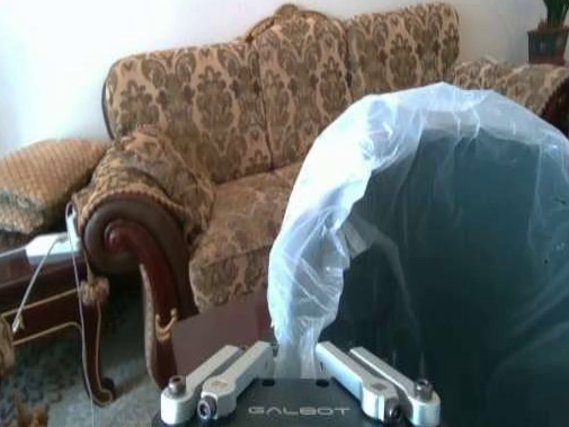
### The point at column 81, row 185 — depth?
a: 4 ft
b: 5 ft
b

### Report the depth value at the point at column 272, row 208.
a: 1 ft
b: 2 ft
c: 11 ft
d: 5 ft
d

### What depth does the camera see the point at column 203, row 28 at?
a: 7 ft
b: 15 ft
a

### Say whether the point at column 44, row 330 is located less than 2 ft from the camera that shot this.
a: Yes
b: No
b

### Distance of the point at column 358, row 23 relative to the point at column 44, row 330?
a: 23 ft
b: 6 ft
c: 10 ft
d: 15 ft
b

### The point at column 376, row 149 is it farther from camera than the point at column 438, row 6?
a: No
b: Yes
a

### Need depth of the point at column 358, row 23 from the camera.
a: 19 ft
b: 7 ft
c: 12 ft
b

